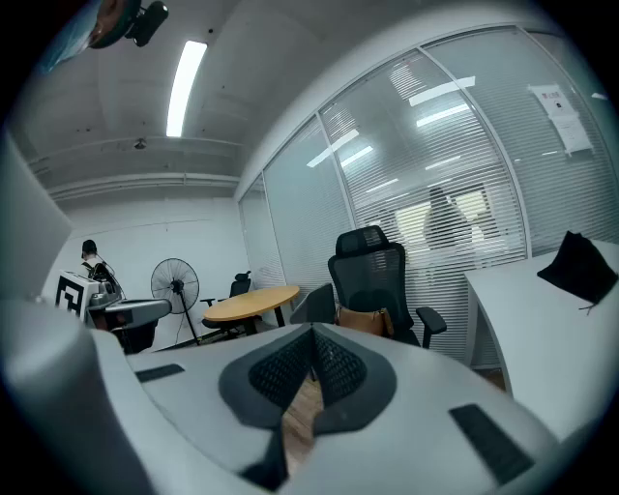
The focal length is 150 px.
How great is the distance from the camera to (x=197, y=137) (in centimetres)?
163.5

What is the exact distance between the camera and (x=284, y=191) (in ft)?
5.376

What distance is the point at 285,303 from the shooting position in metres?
1.173

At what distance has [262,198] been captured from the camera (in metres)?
1.995

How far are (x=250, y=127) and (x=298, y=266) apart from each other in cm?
267.1

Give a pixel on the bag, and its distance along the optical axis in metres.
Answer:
(367, 320), 0.770 metres

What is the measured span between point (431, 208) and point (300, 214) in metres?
1.154

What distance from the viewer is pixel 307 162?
1354mm

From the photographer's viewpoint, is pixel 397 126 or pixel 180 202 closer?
pixel 397 126

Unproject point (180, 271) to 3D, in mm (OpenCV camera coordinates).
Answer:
(-1766, 307, 1579)

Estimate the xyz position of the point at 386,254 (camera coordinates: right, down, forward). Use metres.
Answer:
(0.501, 0.041, 0.908)

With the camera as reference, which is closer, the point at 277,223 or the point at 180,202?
the point at 277,223

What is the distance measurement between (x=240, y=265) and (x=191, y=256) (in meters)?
0.867

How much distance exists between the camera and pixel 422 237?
30.94 inches

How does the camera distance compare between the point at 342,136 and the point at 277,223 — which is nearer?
the point at 342,136

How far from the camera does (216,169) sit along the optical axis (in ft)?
7.911

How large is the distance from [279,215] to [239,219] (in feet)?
4.617

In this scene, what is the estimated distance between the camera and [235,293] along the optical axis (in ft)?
7.092
